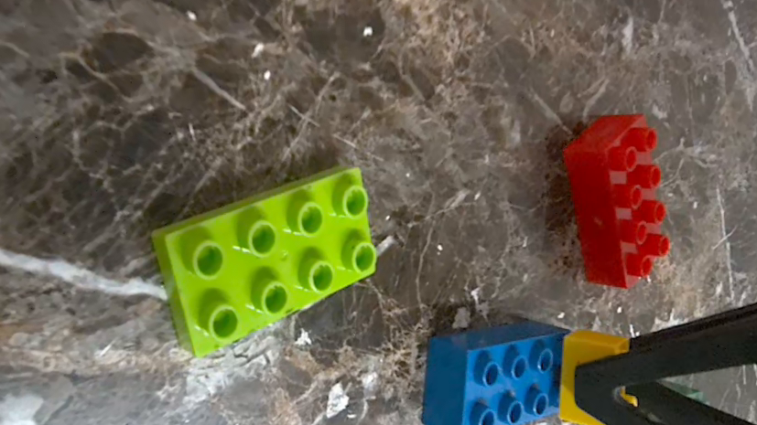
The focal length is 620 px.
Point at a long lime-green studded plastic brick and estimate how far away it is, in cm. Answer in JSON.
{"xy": [266, 255], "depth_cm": 16.3}
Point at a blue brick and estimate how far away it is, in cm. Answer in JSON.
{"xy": [492, 384], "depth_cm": 22.0}
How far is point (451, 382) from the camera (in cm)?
21.7
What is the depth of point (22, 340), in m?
0.142
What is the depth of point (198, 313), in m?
0.157
